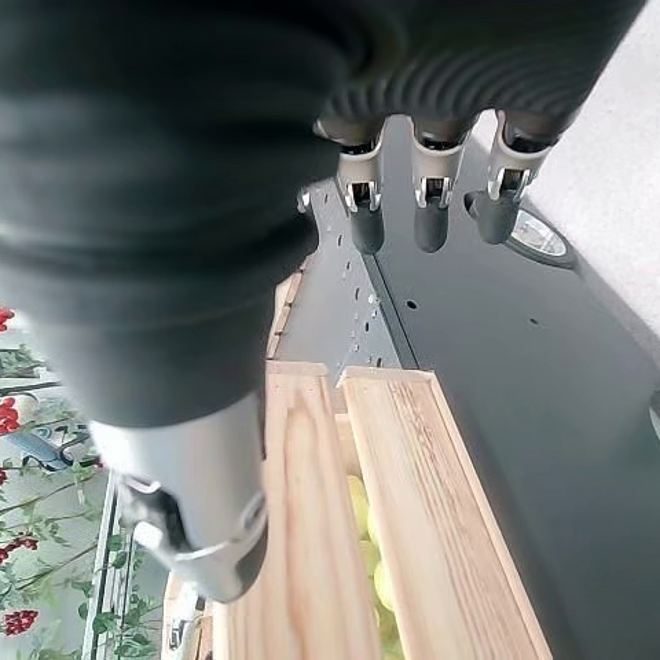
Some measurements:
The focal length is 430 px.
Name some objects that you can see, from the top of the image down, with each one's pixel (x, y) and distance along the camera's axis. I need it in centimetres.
1. wooden crate: [458, 591], 15.9 cm
2. red berry cluster: [18, 622], 87.2 cm

